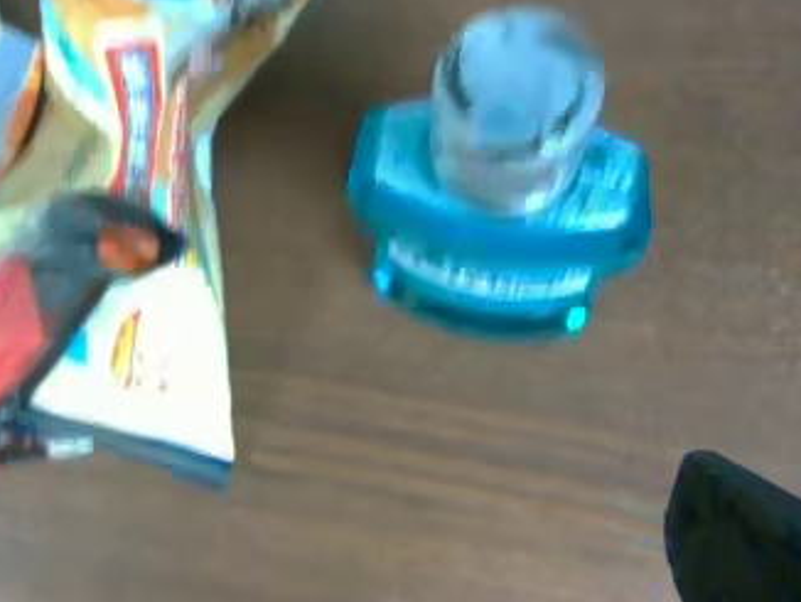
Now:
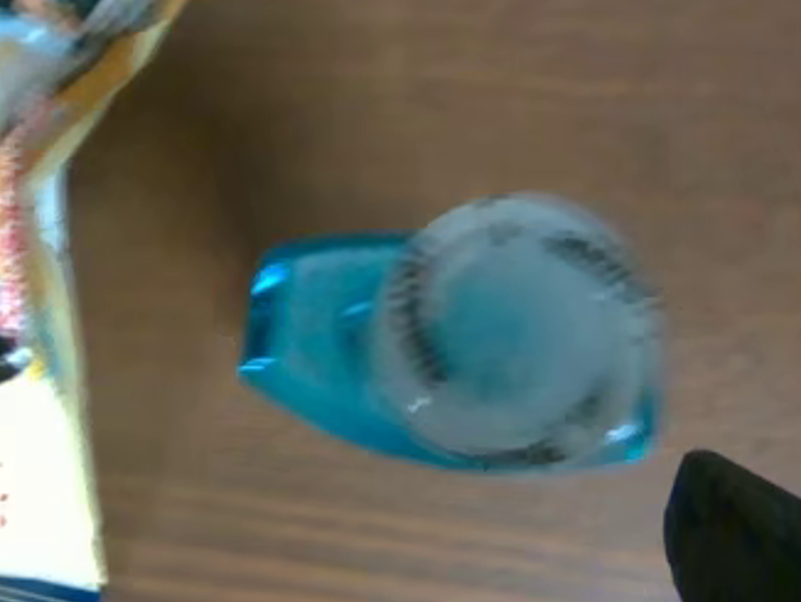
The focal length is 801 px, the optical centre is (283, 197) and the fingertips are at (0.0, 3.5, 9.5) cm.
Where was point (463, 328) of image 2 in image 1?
[482, 81]
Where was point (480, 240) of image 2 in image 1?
[497, 35]
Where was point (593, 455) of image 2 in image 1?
[566, 153]
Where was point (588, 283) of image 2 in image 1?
[565, 57]
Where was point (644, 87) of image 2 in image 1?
[701, 63]
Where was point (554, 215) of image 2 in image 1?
[546, 21]
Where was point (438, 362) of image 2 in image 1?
[468, 100]
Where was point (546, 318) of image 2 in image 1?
[536, 75]
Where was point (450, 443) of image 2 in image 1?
[475, 143]
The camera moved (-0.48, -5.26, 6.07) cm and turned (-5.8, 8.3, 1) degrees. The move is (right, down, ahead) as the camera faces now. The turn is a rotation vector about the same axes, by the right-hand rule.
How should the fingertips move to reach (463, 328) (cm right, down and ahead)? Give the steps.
Same point in image 1: (482, 81)
Lens distortion: small
Corrected for the turn = (482, 81) rotated by (5.8, -8.3, -1) degrees = (362, -2)
Parallax in y = -2 - 328 = -330 px
Pixels from centre = -2 - 197 = -199 px
Depth = (focal length · move down - pixels from centre · move ahead) / parallax = (801 · (-5.26) - (-199) · 6.07) / (-330) = (-4213.26 - (-1207.93)) / (-330) = -3005.33 / (-330) = 9.1 cm
Right of the camera = (x - centre x) · depth / focal length = (463 - 283) · 9.1 / 801 = 2.0 cm
Down from the camera = (y - centre y) · depth / focal length = (328 - 197) · 9.1 / 801 = 1.5 cm
Offset = (right, down, depth) - fingertips = (2.0, 1.5, 9.1) - (0.0, 3.5, 9.5) = (2.0, -2.0, -0.4) cm
Between the fingers? no
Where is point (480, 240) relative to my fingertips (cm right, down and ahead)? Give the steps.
Same point in image 1: (497, 35)
Lens distortion: small
Corrected for the turn = (497, 35) rotated by (5.8, -8.3, -1) degrees = (377, -49)
Parallax in y = -49 - 240 = -289 px
Pixels from centre = -49 - 197 = -246 px
Depth = (focal length · move down - pixels from centre · move ahead) / parallax = (801 · (-5.26) - (-246) · 6.07) / (-289) = (-4213.26 - (-1493.22)) / (-289) = -2720.04 / (-289) = 9.4 cm
Right of the camera = (x - centre x) · depth / focal length = (480 - 283) · 9.4 / 801 = 2.3 cm
Down from the camera = (y - centre y) · depth / focal length = (240 - 197) · 9.4 / 801 = 0.5 cm
Offset = (right, down, depth) - fingertips = (2.3, 0.5, 9.4) - (0.0, 3.5, 9.5) = (2.3, -3.0, -0.1) cm
Between the fingers? no
